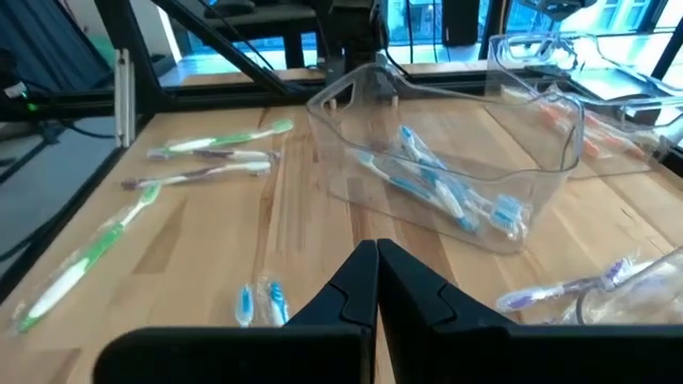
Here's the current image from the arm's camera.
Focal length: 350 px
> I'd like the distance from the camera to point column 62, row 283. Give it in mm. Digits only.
304
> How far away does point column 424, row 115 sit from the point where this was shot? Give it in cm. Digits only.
55.5
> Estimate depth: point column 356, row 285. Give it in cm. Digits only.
7.2
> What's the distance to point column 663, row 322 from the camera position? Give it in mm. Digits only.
269
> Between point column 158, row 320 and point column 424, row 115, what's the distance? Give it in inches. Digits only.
17.8
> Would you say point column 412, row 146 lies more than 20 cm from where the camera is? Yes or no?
yes
